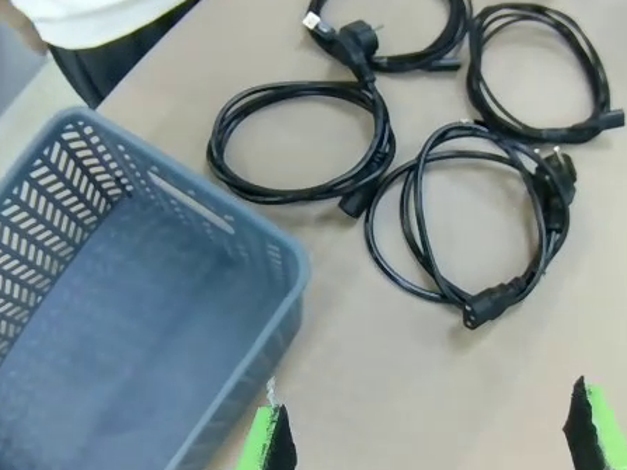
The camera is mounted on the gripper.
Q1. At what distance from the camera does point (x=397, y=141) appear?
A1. 0.453m.

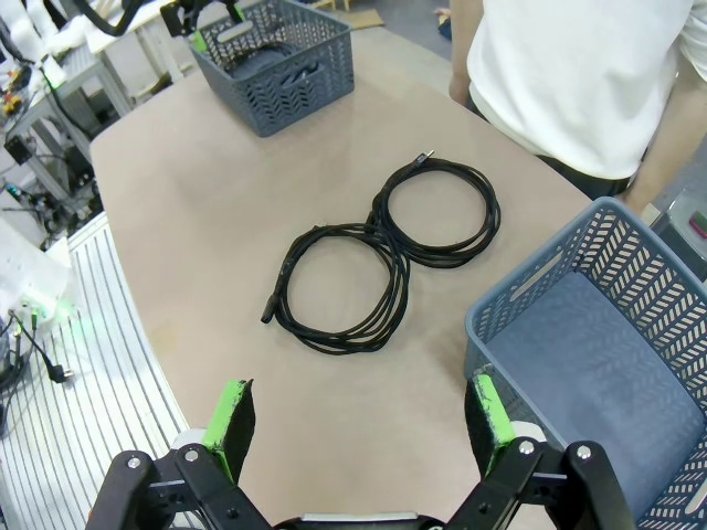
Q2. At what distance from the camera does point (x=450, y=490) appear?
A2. 0.347m.

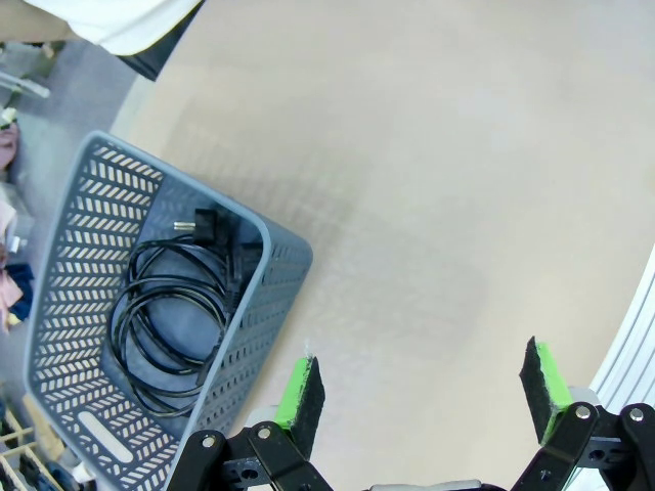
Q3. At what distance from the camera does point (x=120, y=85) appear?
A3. 1.598m.

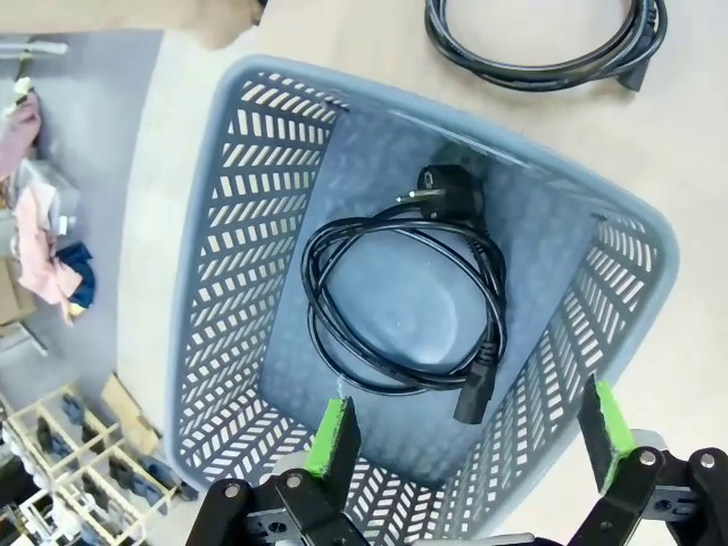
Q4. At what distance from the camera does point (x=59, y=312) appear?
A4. 2.209m.

